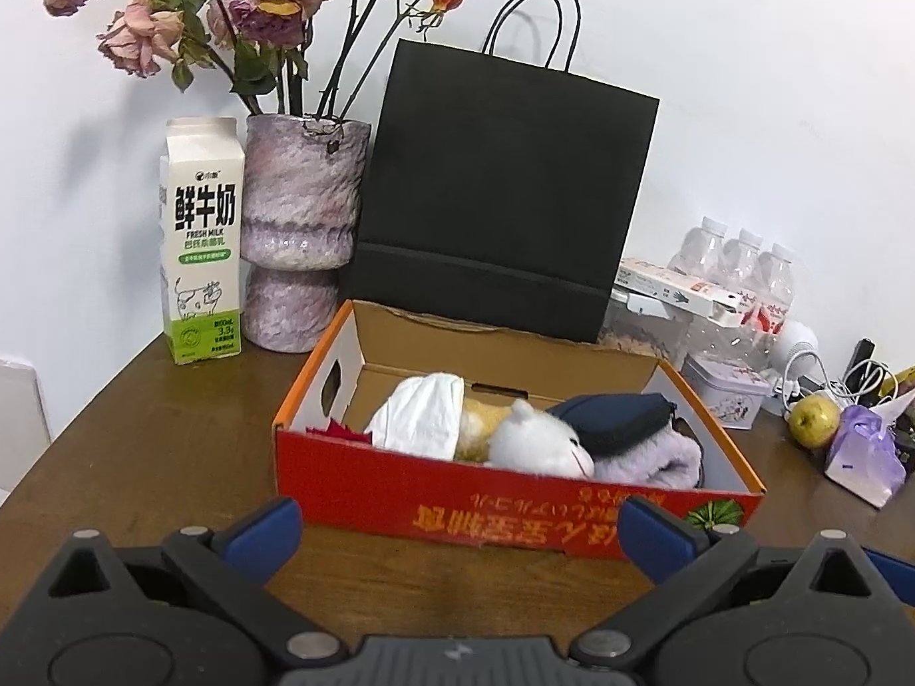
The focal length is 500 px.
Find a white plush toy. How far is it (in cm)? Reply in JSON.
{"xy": [530, 440], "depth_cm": 27.9}
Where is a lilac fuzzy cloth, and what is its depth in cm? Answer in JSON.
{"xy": [667, 461], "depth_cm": 31.9}
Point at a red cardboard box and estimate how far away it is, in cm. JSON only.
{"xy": [349, 485], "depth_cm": 27.9}
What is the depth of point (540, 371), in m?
0.50
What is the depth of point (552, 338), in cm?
48.0
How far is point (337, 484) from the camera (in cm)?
27.9
